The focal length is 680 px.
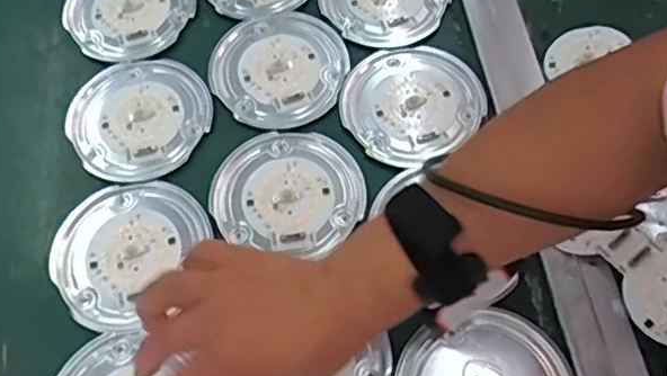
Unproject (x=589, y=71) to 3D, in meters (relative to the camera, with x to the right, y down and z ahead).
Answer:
(0.122, -0.056, 0.323)

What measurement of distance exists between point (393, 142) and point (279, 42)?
0.412ft

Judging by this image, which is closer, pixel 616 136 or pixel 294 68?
pixel 616 136

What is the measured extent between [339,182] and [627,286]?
7.79 inches

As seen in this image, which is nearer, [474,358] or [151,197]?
[474,358]

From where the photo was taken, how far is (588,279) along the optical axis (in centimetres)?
44.1

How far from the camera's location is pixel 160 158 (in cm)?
49.5

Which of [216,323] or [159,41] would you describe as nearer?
[216,323]

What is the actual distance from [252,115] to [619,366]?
0.30m

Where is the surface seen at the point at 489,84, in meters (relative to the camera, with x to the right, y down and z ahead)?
(0.119, -0.078, 0.515)

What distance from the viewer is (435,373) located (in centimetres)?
42.3

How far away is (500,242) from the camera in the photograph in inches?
12.92

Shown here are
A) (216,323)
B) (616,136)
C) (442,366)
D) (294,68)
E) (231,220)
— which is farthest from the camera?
(294,68)

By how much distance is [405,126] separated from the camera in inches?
19.67

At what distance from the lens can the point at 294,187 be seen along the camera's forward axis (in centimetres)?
48.0

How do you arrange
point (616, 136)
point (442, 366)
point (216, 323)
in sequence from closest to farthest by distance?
point (616, 136), point (216, 323), point (442, 366)

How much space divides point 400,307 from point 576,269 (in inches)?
6.15

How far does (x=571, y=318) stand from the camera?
0.43 meters

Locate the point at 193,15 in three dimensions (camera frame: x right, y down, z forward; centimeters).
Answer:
(-11.6, -14.2, 55.6)

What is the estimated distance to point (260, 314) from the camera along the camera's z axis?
1.172ft

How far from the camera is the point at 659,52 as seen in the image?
29.5 cm

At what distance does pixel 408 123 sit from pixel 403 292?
18.8cm

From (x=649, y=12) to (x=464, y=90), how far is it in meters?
0.17
